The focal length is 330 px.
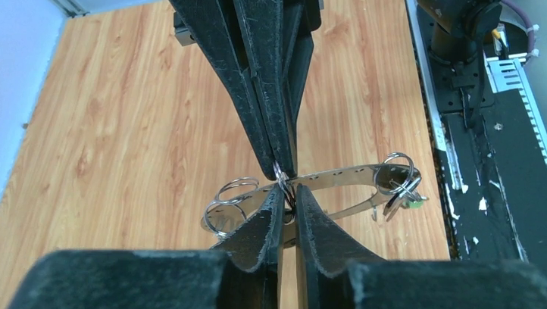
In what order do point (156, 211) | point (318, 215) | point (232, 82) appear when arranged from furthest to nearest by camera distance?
point (156, 211) > point (232, 82) > point (318, 215)

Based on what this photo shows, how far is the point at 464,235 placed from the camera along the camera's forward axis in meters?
0.367

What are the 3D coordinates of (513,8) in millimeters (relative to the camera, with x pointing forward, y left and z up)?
(450, -349, 213)

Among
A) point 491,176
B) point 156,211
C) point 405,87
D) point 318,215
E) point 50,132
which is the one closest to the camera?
point 318,215

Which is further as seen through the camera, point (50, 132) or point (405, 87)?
point (50, 132)

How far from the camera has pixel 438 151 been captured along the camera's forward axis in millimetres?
415

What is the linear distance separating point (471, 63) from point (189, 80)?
0.444m

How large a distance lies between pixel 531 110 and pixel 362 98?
0.216 metres

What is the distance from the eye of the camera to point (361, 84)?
48.3cm

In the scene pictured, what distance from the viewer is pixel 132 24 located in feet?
2.240

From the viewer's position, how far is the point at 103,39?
689mm

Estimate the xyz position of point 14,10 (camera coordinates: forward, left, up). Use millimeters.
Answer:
(670, 510, 283)

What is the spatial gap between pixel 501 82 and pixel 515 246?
0.714 ft

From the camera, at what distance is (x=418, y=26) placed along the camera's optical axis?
0.493 metres

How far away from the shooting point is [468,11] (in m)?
0.343

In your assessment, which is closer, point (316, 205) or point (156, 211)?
point (316, 205)

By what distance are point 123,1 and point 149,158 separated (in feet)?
1.496

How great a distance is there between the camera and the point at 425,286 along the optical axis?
3.1 cm

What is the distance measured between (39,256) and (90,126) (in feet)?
0.734

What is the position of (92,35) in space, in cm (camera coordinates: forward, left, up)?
(70.6, 37.9, 24.9)

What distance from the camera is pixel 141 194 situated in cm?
51.5

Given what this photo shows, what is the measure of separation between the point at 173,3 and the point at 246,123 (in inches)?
1.97

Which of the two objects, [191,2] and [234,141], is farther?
[234,141]
